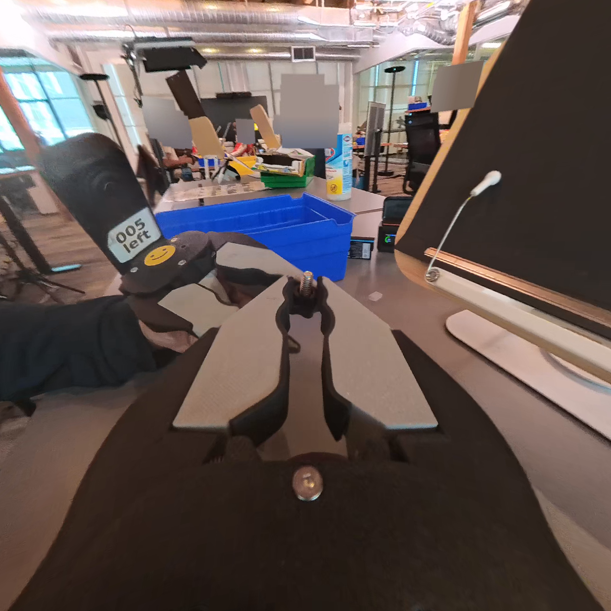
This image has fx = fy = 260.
**Question:** Out of the spot at (x=472, y=370) and the spot at (x=388, y=219), which is closer in?
**Answer:** the spot at (x=472, y=370)

**Question:** Tell me: the spot at (x=454, y=604) or the spot at (x=192, y=3), which is nearer the camera?
**Answer:** the spot at (x=454, y=604)

**Question:** Guess how far the spot at (x=582, y=286) is from the lens.
**Answer:** 16.0 centimetres

**Question:** How far into the scene is the spot at (x=439, y=11), counting from the camera?
**Answer:** 482.6 centimetres

**Question:** Estimate the distance between the camera and the spot at (x=96, y=42).
**Answer:** 469.4 centimetres

**Question:** If you stretched a string from the spot at (x=454, y=604) straight to the spot at (x=439, y=11), how long would it be?
**Answer:** 770.6 centimetres

